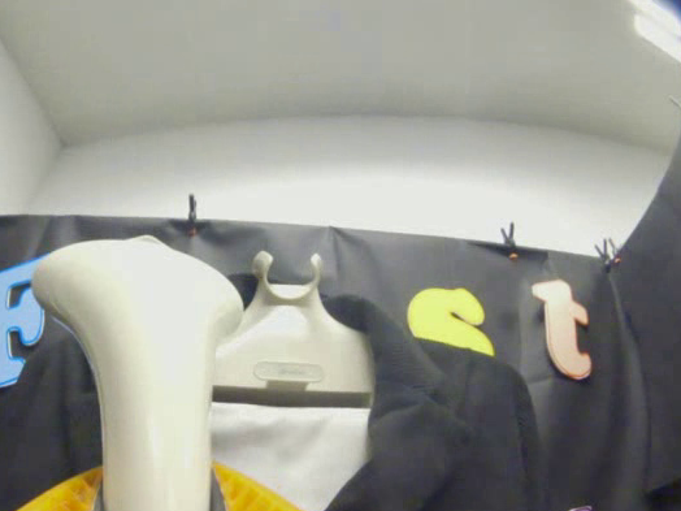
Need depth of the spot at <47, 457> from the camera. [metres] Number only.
0.17

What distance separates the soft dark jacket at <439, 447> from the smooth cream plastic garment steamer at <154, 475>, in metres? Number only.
0.18

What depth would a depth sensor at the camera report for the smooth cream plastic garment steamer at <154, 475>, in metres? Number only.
0.09

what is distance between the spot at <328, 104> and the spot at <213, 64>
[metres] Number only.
0.57

